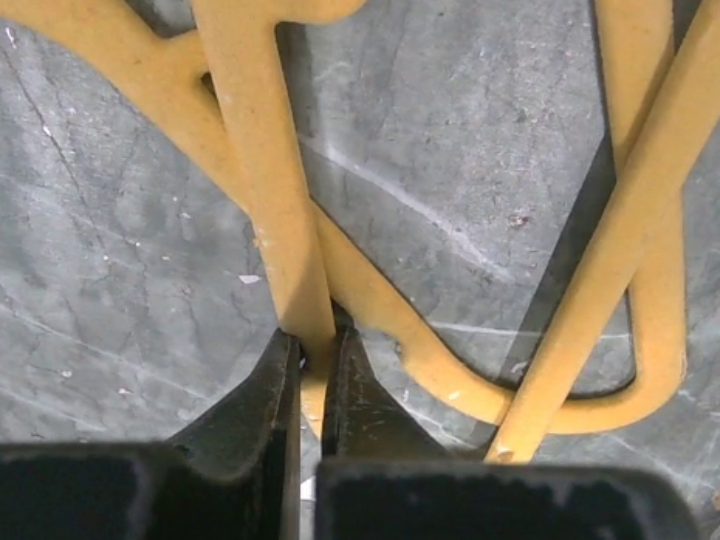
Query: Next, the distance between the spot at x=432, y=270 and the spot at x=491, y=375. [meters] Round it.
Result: Roughly 0.04 meters in a straight line.
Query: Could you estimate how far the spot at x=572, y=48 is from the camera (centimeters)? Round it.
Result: 11 centimeters, roughly.
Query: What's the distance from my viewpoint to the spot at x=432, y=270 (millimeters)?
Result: About 140 millimeters from the camera.
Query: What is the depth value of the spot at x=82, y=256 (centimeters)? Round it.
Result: About 13 centimeters.
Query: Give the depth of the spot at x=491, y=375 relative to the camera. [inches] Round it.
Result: 6 inches.
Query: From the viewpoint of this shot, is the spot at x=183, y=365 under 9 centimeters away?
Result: no
